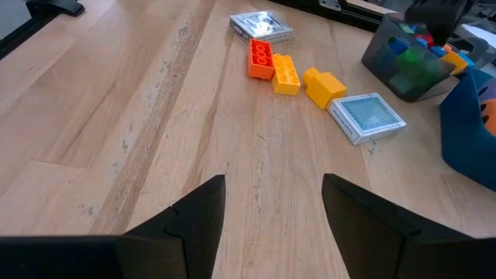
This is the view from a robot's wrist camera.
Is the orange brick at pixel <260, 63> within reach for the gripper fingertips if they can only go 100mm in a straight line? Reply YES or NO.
NO
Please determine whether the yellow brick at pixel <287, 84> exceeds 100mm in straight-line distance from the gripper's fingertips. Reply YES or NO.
YES
